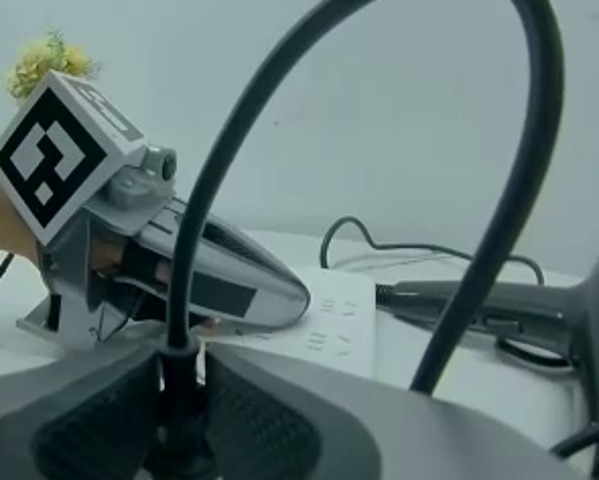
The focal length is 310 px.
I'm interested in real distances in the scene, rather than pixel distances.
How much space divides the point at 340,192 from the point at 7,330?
0.462m

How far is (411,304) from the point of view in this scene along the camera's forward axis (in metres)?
0.253

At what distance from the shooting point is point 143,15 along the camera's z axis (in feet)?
1.590

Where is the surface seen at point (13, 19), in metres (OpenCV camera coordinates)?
(-0.920, -0.769, 0.570)

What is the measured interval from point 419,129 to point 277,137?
216mm

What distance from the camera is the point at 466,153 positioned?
0.441 m

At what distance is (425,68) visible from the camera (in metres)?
0.423

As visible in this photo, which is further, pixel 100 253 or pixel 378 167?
pixel 378 167

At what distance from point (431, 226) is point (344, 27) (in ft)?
1.060

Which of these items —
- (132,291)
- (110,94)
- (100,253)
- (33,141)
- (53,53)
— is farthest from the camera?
(110,94)

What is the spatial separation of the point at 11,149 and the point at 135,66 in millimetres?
563

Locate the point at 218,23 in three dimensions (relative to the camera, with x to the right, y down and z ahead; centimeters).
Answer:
(-12.1, -39.0, 46.3)

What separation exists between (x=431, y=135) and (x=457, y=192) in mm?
88

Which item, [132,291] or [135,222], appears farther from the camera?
[132,291]

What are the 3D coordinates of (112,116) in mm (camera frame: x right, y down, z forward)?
(-101, -69, 140)

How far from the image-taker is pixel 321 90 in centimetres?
46.1

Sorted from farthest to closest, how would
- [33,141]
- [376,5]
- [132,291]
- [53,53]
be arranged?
[376,5] → [53,53] → [132,291] → [33,141]

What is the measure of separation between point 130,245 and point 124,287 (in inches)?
1.73

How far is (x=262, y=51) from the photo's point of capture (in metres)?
0.462

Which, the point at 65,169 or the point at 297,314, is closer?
the point at 65,169

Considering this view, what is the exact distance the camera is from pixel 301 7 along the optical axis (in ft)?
1.412

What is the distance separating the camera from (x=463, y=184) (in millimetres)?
452

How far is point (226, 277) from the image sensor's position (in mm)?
154
